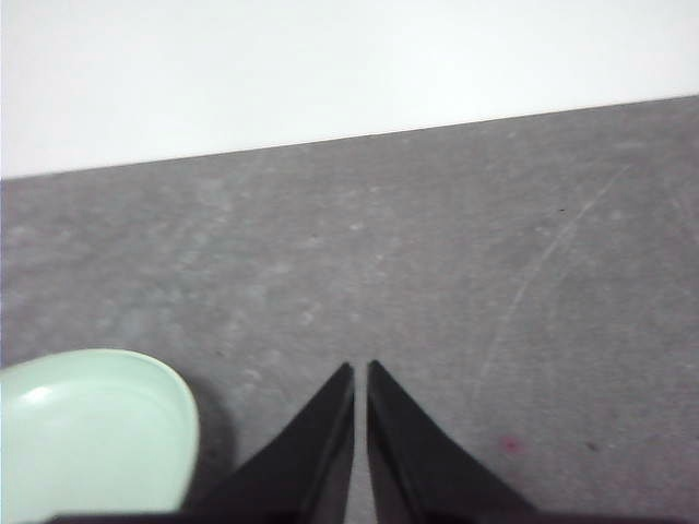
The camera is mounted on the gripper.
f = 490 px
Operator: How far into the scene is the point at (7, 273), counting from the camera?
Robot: 492 mm
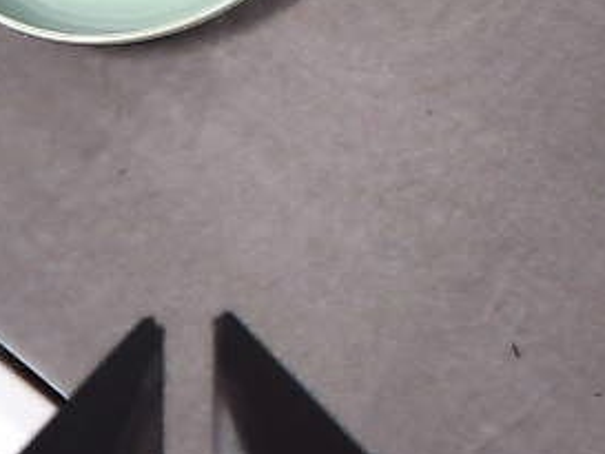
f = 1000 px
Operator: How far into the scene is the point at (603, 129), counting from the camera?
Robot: 383 mm
